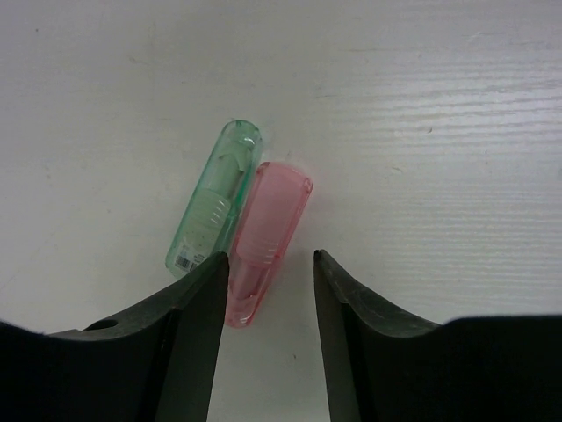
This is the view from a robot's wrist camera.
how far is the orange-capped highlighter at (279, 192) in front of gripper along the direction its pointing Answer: About 3.6 cm.
